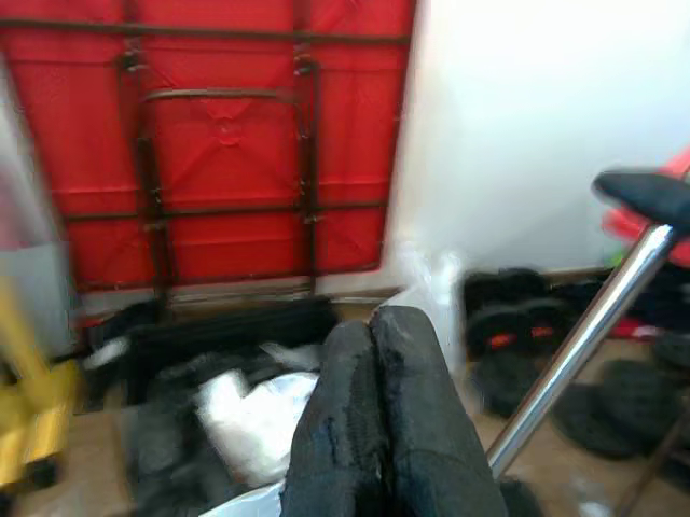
### In this image, is the spot at (x=369, y=41) over 63 centimeters away from the camera? Answer yes or no.
Yes

### More than 200 centimeters between the camera and the spot at (x=430, y=275)? Answer yes or no.
No

### Tell me the distance from the viewpoint to the spot at (x=199, y=494). Measure in cm.
Approximately 76.4 centimeters

### distance camera the spot at (x=328, y=134)
Measure in cm.
Approximately 108.8 centimeters

### Give the 3D distance separating the spot at (x=430, y=275) and the spot at (x=328, y=134). Measure in cm.
Approximately 48.7 centimeters

### Depth estimate for the spot at (x=149, y=495), please. Measure in cm.
Approximately 74.7 centimeters

### Looking at this photo, what's the depth of the spot at (x=134, y=477) in cm?
Approximately 76.4 centimeters

